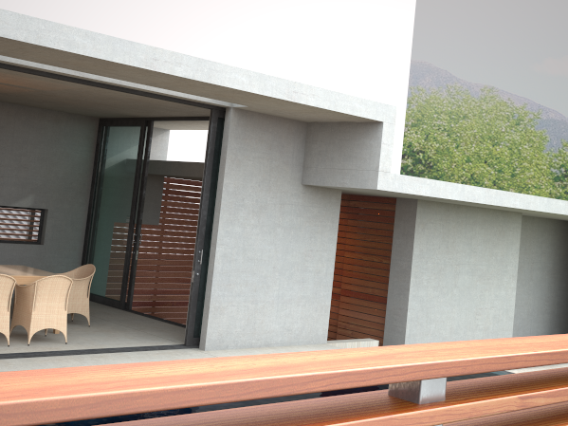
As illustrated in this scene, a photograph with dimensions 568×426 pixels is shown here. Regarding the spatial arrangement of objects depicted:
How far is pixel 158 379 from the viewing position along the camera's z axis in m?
1.20

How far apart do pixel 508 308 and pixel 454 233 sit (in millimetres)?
2389

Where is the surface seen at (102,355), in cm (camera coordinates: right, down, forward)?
(-218, 170, 1049)

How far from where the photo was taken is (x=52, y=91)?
38.8ft

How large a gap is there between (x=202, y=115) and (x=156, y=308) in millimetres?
5557

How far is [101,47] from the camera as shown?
8.35 metres

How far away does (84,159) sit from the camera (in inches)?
604

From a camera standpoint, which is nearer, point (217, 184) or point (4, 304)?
point (4, 304)

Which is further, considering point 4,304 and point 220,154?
point 220,154

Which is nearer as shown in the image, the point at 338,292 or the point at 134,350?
the point at 134,350

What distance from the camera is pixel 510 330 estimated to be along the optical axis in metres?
16.4

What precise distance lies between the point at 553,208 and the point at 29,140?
29.9ft

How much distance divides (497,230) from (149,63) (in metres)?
9.17

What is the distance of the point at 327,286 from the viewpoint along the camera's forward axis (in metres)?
12.9

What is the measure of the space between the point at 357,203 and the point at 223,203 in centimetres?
468

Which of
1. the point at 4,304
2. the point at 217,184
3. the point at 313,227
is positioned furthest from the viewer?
the point at 313,227

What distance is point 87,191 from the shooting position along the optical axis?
15440 millimetres

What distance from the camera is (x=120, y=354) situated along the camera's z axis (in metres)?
10.7

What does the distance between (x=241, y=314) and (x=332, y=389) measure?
1049 centimetres

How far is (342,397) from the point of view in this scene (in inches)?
62.5

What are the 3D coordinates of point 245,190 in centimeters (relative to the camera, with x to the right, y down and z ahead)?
(-53, -32, 1165)

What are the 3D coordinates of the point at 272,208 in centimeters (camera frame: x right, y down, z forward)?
(-16, -7, 1201)

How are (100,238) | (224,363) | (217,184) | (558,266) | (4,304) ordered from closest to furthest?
(224,363), (4,304), (217,184), (100,238), (558,266)
